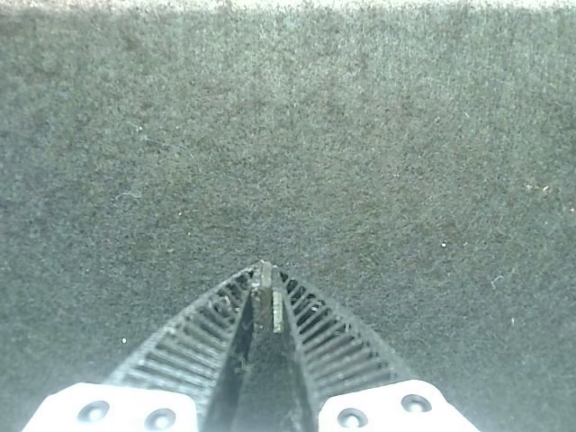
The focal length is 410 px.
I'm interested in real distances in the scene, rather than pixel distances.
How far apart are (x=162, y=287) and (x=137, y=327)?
0.02 metres

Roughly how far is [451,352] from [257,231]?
7.9cm

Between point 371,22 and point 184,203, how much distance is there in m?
0.10

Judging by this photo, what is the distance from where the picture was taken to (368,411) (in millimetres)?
76

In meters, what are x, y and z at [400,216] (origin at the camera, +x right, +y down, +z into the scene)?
(0.043, 0.002, 0.148)

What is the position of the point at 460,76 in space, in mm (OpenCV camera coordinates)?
(66, -50, 154)

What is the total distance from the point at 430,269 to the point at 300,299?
56 millimetres

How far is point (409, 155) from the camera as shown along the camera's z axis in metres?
0.15

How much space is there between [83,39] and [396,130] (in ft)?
0.41

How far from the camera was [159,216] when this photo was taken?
150 mm

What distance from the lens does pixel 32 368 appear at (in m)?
0.14

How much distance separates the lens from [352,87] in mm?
155

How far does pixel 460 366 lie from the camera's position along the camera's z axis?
14.1 cm

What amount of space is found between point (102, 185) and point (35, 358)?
2.58 inches

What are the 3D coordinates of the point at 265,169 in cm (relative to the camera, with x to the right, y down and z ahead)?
(-0.7, -1.5, 15.1)

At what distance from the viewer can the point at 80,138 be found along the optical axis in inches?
6.09

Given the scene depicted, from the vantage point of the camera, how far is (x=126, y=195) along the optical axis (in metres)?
0.15

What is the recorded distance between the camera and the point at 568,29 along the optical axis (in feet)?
0.51
